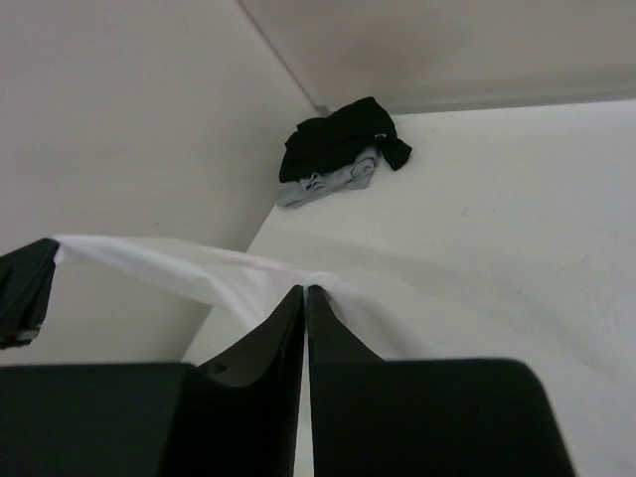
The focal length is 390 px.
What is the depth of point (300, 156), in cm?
81.2
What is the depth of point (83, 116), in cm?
63.2
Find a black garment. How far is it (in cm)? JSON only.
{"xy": [325, 144], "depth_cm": 77.9}
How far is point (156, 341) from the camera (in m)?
0.793
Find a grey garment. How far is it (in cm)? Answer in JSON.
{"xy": [354, 176], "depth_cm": 72.4}
